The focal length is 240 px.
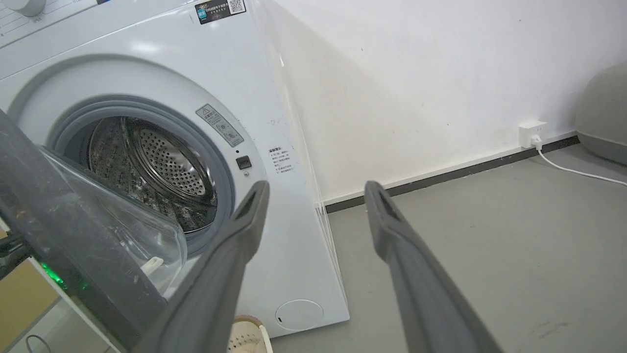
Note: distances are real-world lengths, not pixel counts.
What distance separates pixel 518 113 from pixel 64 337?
1.90 m

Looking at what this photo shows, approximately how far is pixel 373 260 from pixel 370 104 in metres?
0.53

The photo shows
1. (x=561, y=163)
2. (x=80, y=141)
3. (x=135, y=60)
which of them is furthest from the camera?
(x=561, y=163)

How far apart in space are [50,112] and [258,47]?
36.3cm

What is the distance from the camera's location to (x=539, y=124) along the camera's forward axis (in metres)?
0.93

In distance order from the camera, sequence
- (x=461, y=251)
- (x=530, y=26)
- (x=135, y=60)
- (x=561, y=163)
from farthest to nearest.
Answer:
(x=561, y=163), (x=530, y=26), (x=461, y=251), (x=135, y=60)

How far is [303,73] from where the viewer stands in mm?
807

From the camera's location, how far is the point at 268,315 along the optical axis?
21.78 inches

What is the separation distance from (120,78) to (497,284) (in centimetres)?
89.2

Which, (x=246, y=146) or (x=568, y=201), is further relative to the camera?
(x=568, y=201)

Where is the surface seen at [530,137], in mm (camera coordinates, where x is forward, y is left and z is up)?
(941, -883, 158)

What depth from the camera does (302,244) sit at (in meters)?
0.48

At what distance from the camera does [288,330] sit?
0.58 m

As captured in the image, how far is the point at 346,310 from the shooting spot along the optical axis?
1.876 feet

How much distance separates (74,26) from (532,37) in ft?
4.11

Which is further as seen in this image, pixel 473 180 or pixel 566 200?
pixel 473 180

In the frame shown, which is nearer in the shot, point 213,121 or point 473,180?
point 213,121

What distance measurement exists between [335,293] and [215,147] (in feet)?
1.33

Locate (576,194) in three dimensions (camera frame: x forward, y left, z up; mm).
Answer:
(753, -877, -63)

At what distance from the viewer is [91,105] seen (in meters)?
0.37

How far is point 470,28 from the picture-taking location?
78.3 cm

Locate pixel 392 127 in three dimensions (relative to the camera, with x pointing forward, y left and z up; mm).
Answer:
(901, -300, 181)

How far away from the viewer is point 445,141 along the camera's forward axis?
0.94m
